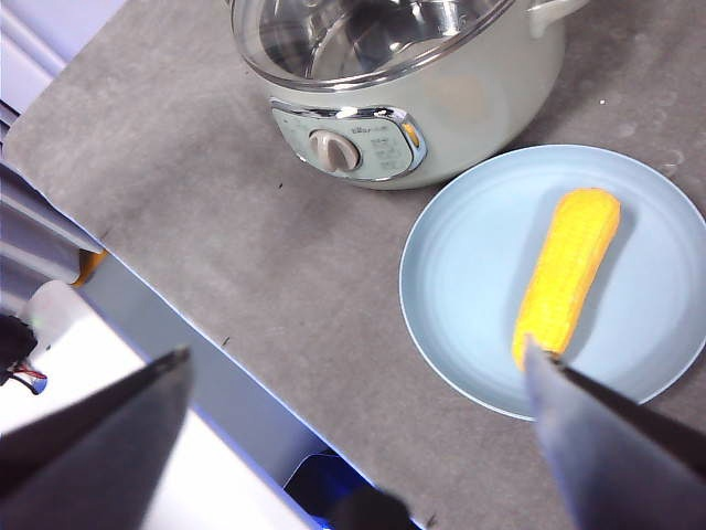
To narrow the gripper's gap from the corn, is a move to the left or to the right needed? Return JSON.
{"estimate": "right"}
Locate the corn first; is the light-blue plate at column 474, row 243 on its left or right side in the image? Return JSON.
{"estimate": "left"}
